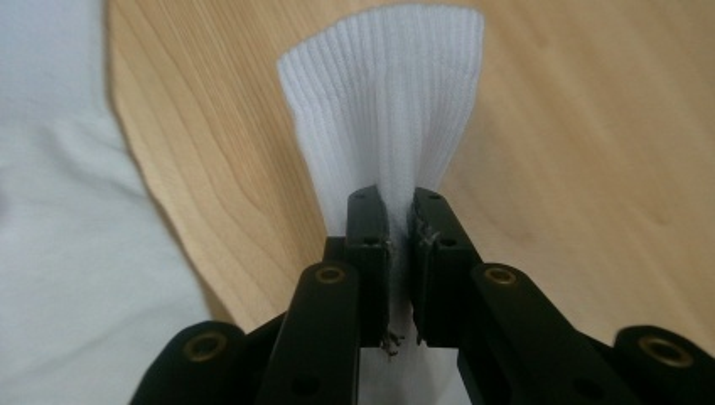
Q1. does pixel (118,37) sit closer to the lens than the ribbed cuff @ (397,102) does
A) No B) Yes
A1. A

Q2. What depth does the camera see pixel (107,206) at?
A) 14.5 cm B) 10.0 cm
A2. A

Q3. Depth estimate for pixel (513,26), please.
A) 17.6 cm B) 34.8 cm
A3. A

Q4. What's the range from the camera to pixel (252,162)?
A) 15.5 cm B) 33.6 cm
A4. A

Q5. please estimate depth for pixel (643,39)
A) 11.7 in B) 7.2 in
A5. B

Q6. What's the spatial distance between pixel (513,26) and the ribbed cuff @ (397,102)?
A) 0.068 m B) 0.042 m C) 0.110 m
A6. C

